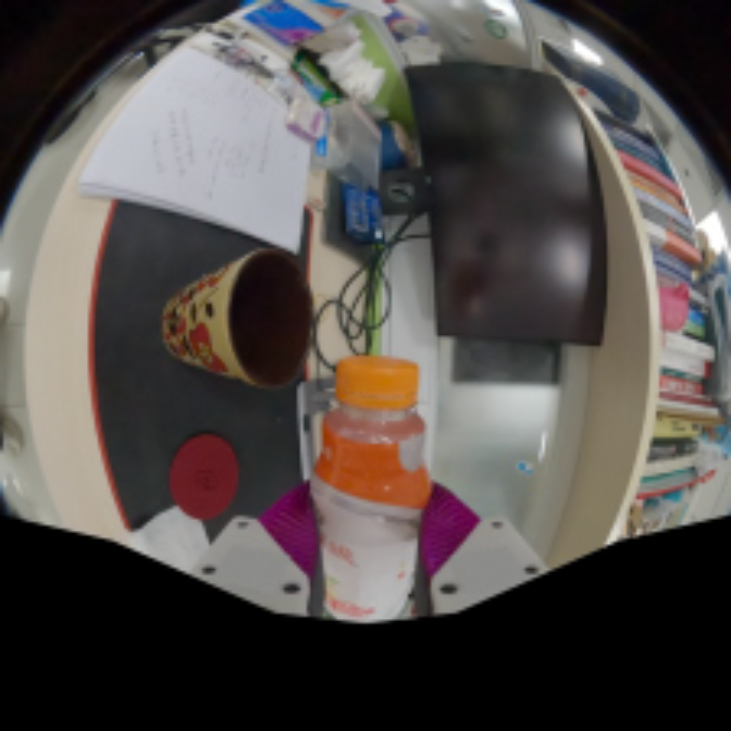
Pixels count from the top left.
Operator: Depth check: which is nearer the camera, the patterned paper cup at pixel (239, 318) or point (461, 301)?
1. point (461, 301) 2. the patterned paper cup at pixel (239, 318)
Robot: 2
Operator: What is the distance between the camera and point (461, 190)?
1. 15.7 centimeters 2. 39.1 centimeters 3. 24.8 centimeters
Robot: 2
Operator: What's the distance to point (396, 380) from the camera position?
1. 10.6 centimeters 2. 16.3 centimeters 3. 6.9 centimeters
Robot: 1
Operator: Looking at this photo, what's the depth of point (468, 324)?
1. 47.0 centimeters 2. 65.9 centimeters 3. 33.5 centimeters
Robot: 1
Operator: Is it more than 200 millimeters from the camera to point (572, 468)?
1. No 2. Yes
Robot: 2
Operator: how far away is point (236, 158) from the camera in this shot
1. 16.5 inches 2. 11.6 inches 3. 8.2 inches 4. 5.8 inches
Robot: 3
